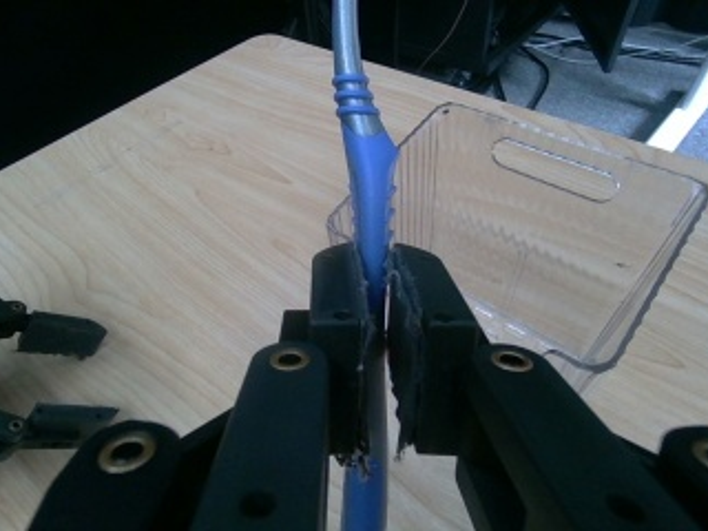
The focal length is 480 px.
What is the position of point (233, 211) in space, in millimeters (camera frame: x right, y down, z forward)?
(-91, -41, 357)

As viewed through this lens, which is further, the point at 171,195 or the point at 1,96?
the point at 1,96

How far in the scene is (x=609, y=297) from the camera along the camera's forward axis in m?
0.231

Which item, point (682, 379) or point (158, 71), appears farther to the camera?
point (158, 71)

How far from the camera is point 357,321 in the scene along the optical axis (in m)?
0.076

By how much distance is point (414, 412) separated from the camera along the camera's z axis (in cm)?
8.0

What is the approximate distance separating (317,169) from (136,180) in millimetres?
153

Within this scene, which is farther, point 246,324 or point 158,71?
point 158,71

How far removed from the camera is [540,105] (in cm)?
151.5

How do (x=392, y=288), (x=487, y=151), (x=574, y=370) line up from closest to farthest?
1. (x=392, y=288)
2. (x=574, y=370)
3. (x=487, y=151)

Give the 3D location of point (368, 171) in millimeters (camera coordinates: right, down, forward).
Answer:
(3, -19, 96)

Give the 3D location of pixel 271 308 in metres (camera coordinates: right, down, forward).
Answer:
(-0.051, 0.027, 0.295)

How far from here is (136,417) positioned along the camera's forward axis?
9.84 inches

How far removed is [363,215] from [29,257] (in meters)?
0.338

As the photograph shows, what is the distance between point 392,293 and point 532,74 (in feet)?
5.856

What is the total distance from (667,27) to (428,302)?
2.194 meters

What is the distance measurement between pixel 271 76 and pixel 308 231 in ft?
0.798

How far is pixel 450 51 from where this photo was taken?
4.947 feet

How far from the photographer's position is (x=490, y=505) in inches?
2.67

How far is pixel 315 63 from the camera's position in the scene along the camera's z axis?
0.511 metres

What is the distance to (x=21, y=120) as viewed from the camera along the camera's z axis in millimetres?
867

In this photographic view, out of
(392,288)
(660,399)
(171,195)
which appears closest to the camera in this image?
(392,288)

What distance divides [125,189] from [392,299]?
35.7 cm
